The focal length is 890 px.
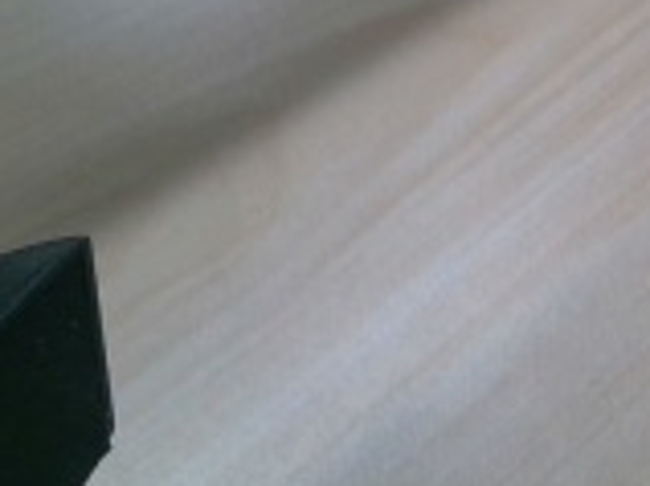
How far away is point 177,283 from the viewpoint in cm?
17.9

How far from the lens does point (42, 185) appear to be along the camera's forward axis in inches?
7.62

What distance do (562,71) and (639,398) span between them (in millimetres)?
80

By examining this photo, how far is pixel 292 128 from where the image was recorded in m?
0.197

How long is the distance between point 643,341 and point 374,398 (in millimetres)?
53

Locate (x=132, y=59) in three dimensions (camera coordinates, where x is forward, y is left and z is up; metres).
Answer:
(0.209, 0.043, 0.042)

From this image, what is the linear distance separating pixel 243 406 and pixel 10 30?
0.111m

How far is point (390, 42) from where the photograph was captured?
208 millimetres

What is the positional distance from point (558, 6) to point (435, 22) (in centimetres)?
3.1

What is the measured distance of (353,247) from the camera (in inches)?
7.14

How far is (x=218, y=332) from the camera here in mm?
173

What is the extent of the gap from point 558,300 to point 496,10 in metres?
0.079

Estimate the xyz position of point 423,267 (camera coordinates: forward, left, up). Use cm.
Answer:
(17.8, -2.0, -0.5)

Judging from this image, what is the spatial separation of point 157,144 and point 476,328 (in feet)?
0.262

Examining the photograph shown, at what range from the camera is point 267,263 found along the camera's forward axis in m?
0.181

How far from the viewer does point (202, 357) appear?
17.1cm

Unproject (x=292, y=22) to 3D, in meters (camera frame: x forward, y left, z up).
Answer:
(0.212, 0.007, 0.053)

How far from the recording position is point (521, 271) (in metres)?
0.175
